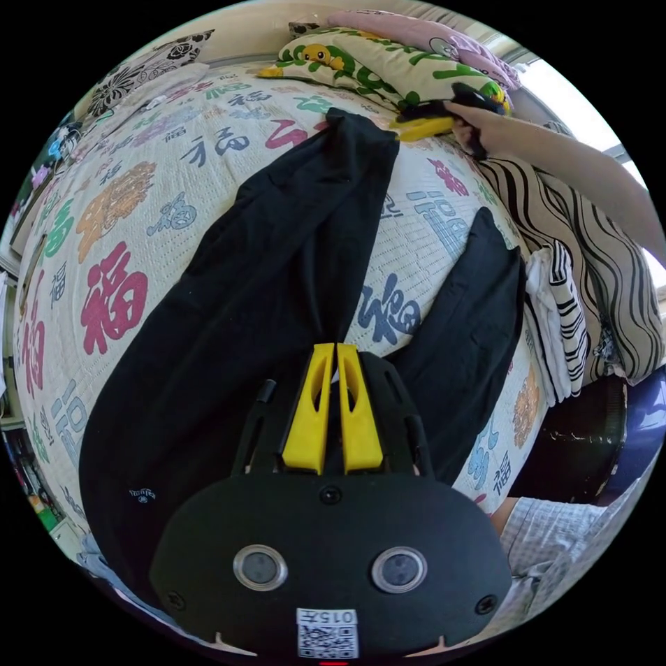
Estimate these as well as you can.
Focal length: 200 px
Seen from the camera, the spot at (x=191, y=318) lies at a depth of 16.5 cm.
The estimated distance from the spot at (x=304, y=233) to the spot at (x=382, y=342) is 15.4 cm.
The Euclidean distance from the spot at (x=494, y=332) to the spot at (x=306, y=274) measures 33.0 cm.
